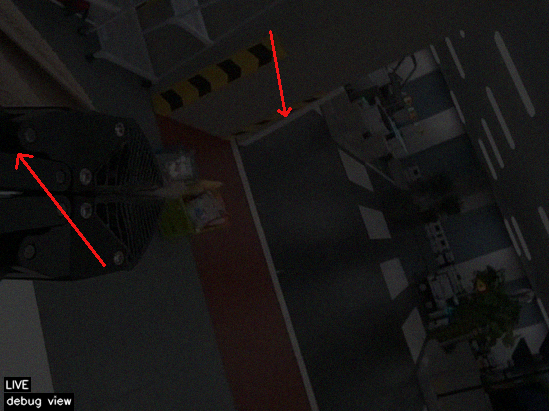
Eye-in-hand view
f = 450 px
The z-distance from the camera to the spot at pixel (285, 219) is 3.7 m.
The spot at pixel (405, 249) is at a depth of 9.3 m.
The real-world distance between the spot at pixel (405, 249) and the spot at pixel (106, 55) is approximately 8.2 m.
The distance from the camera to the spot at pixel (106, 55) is 2.1 m.
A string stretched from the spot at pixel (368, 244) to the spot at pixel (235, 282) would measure 3.9 m.
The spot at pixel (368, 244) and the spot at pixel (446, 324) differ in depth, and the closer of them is the spot at pixel (368, 244).
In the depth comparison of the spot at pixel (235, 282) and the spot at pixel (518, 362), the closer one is the spot at pixel (235, 282).
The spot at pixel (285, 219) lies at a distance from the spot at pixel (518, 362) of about 4.2 m.
